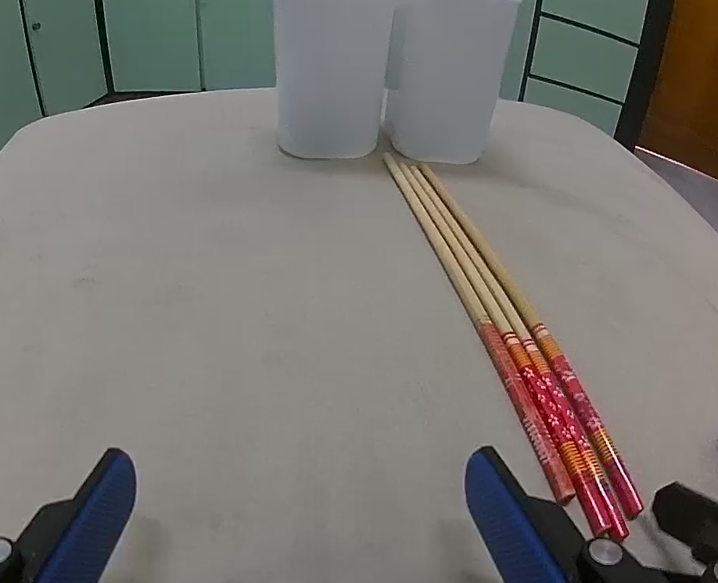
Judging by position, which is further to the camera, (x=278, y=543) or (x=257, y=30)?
(x=257, y=30)

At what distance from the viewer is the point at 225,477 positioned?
0.445ft

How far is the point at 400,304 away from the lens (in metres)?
0.203

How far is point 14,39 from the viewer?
3.769 ft

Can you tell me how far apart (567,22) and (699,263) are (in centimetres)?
145.5

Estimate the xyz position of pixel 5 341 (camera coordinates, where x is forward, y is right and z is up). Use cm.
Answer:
(16.5, -15.1, -1.9)

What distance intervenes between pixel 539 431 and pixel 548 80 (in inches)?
65.02

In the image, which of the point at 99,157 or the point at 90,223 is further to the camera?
the point at 99,157

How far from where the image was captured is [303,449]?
0.147 metres

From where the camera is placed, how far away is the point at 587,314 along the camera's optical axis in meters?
0.211

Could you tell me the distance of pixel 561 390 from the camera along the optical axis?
17.3 centimetres

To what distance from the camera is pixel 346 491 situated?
5.39 inches

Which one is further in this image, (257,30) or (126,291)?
(257,30)

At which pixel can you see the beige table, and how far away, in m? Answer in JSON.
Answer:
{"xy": [220, 327], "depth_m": 0.184}

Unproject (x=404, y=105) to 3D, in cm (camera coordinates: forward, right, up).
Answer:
(29.4, 3.2, 12.0)

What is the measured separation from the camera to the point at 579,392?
0.555ft

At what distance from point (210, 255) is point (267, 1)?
64.99 inches

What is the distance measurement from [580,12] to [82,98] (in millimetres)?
1906
